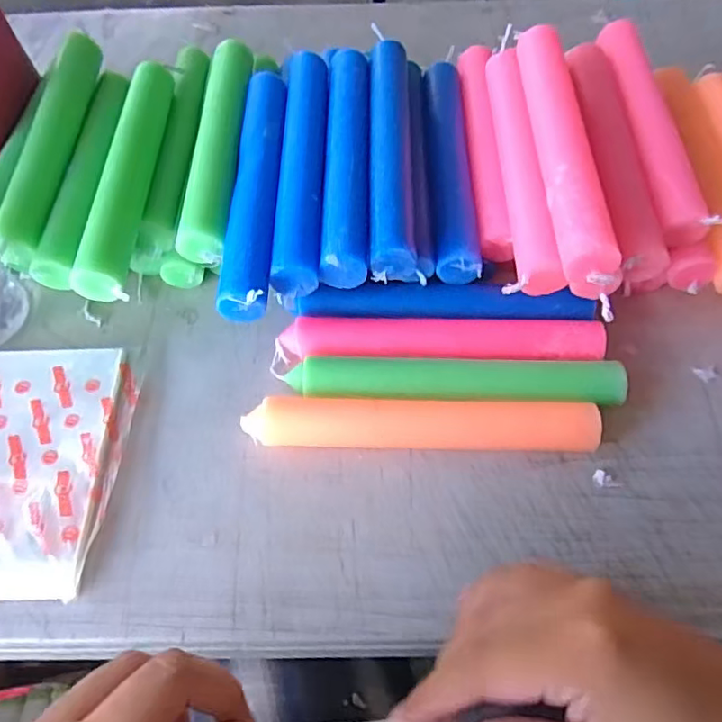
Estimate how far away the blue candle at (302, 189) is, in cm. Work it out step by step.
Opposite edges: (308, 52), (292, 299)
Real span ≈ 16.6 cm
Apparent span = √((308 − 292)² + (299 − 52)²) = 248 px
Focal length ≈ 580 px
Distance from the camera = focal length × real span / apparent span = 580 × 16.6 / 248 = 38.8 cm
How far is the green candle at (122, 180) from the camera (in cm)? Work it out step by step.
Opposite edges: (149, 61), (94, 301)
Real span ≈ 16.0 cm
Apparent span = √((149 − 94)² + (301 − 61)²) = 246 px
Distance from the camera = focal length × real span / apparent span = 580 × 16.0 / 246 = 37.7 cm
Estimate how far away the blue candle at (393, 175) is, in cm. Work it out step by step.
Opposite edges: (395, 40), (393, 280)
Real span ≈ 16.1 cm
Apparent span = √((395 − 393)² + (280 − 40)²) = 240 px
Distance from the camera = focal length × real span / apparent span = 580 × 16.1 / 240 = 38.9 cm
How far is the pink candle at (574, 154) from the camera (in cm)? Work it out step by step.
Opposite edges: (526, 30), (590, 283)
Real span ≈ 15.6 cm
Apparent span = √((590 − 526)² + (283 − 30)²) = 261 px
Distance from the camera = focal length × real span / apparent span = 580 × 15.6 / 261 = 34.7 cm
